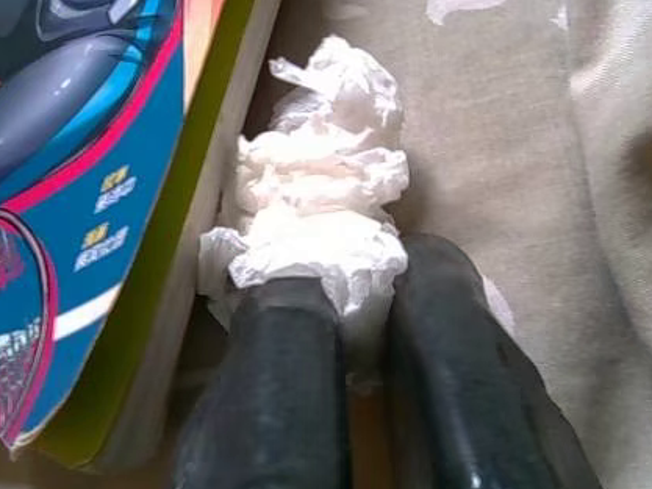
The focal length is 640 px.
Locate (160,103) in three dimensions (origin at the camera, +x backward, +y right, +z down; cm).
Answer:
(-10.5, -2.8, -2.4)

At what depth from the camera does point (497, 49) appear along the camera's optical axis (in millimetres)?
102

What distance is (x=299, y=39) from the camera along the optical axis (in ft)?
0.37

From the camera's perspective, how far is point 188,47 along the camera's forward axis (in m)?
0.11

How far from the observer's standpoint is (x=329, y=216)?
0.10 m

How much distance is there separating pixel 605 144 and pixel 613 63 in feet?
0.04

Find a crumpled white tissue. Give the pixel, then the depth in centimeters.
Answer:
(321,183), 10.4 centimeters

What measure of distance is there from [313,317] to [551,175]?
4.4 centimetres

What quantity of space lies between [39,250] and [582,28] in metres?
0.10

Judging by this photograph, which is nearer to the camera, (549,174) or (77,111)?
(549,174)

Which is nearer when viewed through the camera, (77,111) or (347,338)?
(347,338)

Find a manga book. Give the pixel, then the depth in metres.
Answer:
[16,97], 0.122 metres

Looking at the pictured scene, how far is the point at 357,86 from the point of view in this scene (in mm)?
105

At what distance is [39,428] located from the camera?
0.09 metres

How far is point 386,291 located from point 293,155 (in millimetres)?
30

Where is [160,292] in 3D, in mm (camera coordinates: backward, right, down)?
(-96, -25, 7)

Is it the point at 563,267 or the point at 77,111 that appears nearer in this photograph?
the point at 563,267

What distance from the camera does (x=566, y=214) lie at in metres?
0.09

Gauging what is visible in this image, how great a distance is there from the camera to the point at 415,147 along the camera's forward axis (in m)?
0.10
